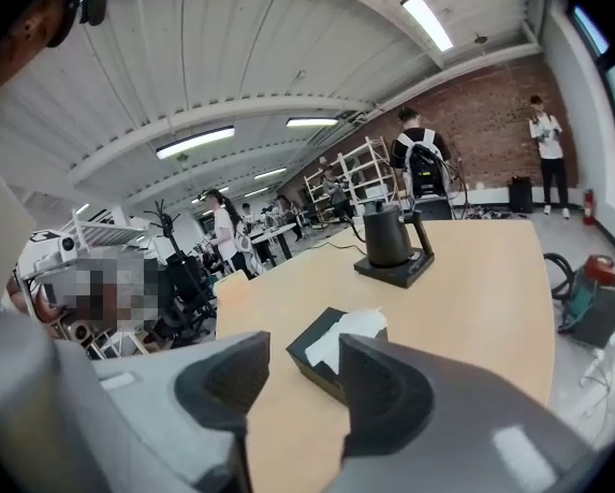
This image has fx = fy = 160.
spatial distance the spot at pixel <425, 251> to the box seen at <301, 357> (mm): 368
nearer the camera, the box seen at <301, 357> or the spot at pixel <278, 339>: box seen at <301, 357>
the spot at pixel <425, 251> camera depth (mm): 352
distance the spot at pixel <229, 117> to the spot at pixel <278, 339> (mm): 2877
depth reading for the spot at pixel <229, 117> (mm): 1899
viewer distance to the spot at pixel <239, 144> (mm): 2957
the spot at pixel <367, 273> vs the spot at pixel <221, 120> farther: spot at pixel <221, 120>
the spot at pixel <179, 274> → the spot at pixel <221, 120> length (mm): 2253
